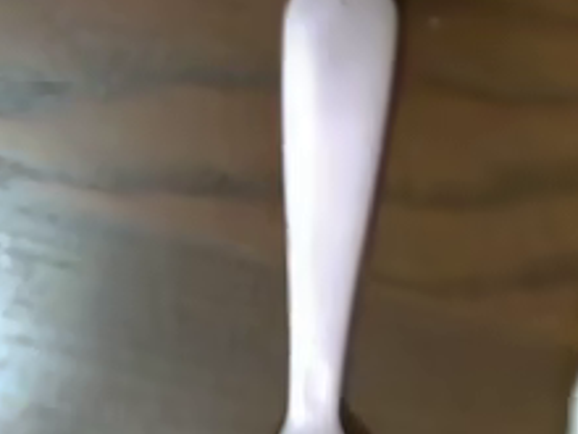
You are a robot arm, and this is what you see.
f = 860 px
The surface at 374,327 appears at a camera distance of 201 mm.
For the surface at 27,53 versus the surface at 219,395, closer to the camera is the surface at 27,53.
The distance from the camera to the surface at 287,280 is 197 mm.
